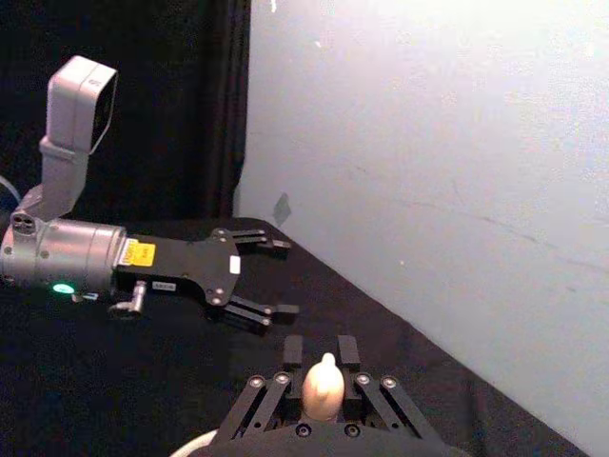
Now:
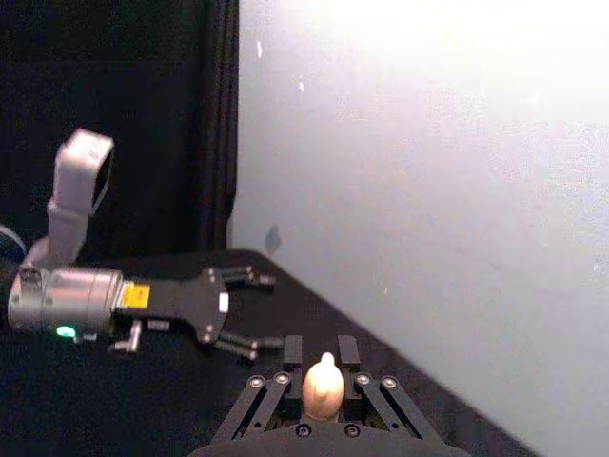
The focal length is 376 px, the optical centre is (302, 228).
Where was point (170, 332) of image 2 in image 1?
[177, 294]
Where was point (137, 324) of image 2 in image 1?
[141, 283]
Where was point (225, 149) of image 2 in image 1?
[234, 113]
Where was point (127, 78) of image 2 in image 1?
[131, 33]
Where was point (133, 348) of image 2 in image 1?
[136, 309]
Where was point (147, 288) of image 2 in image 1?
[152, 246]
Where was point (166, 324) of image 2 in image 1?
[173, 285]
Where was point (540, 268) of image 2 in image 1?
[578, 239]
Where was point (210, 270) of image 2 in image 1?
[220, 232]
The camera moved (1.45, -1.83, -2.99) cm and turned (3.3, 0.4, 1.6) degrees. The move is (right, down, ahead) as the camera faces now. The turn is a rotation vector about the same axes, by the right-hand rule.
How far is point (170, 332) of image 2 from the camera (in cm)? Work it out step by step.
Match in image 1: (177, 294)
Lens distortion: small
Without the rotation = (177, 294) rotated by (-3.3, -0.4, -1.6) degrees = (175, 320)
Parallax in y = 320 − 332 = -12 px
Pixels from centre = 320 − 228 = 92 px
Depth = (focal length × move down − pixels from centre × move ahead) / parallax = (376 × (-1.83) − 92 × (-2.99)) / (-12) = (-688.08 − (-275.08)) / (-12) = -413 / (-12) = 34.4 cm
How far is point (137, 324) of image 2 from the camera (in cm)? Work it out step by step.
Match in image 1: (141, 283)
Lens distortion: small
Without the rotation = (141, 283) rotated by (-3.3, -0.4, -1.6) degrees = (138, 310)
Parallax in y = 310 − 324 = -14 px
Pixels from centre = 310 − 228 = 82 px
Depth = (focal length × move down − pixels from centre × move ahead) / parallax = (376 × (-1.83) − 82 × (-2.99)) / (-14) = (-688.08 − (-245.18)) / (-14) = -442.9 / (-14) = 31.6 cm
